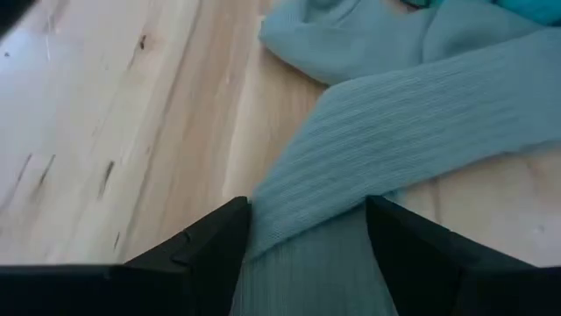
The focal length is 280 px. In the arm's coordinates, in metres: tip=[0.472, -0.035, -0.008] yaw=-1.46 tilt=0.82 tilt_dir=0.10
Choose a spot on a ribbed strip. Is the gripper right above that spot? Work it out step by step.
Ribbed strip: pixel (308, 219)
Going straight down, the gripper lands at: (308, 210)
Gap right in the picture ≈ -0.002 m
Gap up in the picture ≈ -0.005 m
Picture right, in the arm's axes = (cos(yaw), sin(yaw)) = (cos(-1.46), sin(-1.46)) = (0.111, -0.994)
Picture up, in the arm's axes = (-sin(yaw), cos(yaw)) = (0.994, 0.111)
Move = gap right × picture right + gap up × picture up = -0.002 × (0.111, -0.994) + (-0.005) × (0.994, 0.111) = (-0.005, 0.001) m
Goal = tip + move = (0.472, -0.035) + (-0.005, 0.001) = (0.467, -0.034) m
Length of the move = √((-0.005)² + 0.001²) = 0.005 m
Lined up (within 0.02 m)? 0.005 < 0.02, so yes
